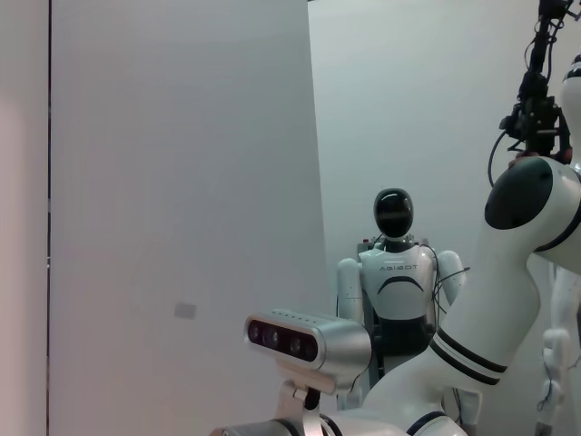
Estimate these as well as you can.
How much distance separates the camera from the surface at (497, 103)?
The distance from the camera to the surface at (497, 103) comes out to 2.76 m.
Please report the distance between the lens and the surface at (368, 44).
The camera sees the surface at (368, 44) at a depth of 2.87 m.
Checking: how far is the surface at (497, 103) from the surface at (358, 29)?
The surface at (497, 103) and the surface at (358, 29) sit about 0.80 m from each other.
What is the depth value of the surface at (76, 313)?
The range from the camera to the surface at (76, 313) is 0.80 m.
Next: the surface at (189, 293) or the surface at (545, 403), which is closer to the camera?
When the surface at (189, 293) and the surface at (545, 403) are compared by distance to the camera, the closer is the surface at (189, 293).
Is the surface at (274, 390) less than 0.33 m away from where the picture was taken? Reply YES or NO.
NO
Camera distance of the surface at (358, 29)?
The distance between the lens and the surface at (358, 29) is 2.89 m.
